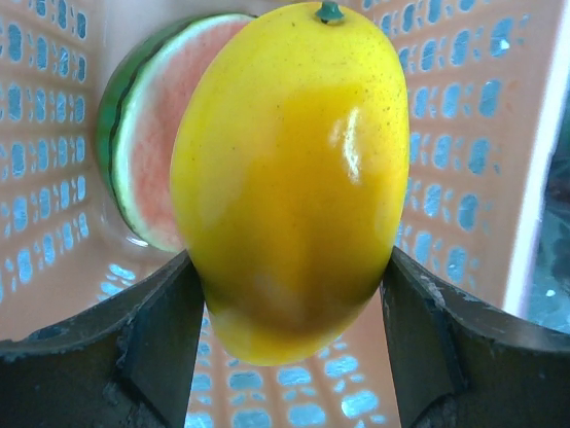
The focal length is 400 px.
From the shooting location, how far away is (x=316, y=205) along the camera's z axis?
0.10 metres

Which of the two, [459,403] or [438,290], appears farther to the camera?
[438,290]

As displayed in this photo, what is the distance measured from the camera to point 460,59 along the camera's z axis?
0.16 metres

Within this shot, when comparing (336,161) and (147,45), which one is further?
(147,45)

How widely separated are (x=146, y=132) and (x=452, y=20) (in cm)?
15.1

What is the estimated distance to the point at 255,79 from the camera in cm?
9.2

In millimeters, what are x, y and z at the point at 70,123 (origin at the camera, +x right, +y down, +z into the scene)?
(-113, -47, 212)

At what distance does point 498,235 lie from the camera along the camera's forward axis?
0.14 metres

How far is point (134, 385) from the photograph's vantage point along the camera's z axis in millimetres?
82

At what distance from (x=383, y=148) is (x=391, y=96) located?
0.01m

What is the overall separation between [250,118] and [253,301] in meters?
0.05

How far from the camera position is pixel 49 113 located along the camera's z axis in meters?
0.19

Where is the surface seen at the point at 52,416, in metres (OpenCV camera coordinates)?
(-0.033, 0.029, 0.059)

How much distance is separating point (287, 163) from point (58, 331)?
0.06 m

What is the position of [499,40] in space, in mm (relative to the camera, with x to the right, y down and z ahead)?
(80, -64, 143)

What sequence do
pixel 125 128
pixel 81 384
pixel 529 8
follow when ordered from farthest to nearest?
pixel 125 128 > pixel 529 8 > pixel 81 384

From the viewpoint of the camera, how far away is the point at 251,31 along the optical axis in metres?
0.10

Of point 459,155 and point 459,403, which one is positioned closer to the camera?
point 459,403

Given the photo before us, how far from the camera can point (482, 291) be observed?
0.14 metres

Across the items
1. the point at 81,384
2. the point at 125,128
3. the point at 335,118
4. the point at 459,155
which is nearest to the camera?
the point at 81,384

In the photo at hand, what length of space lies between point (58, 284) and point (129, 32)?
147 mm

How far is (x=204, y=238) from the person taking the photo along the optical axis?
4.24 inches

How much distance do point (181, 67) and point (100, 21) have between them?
0.07m
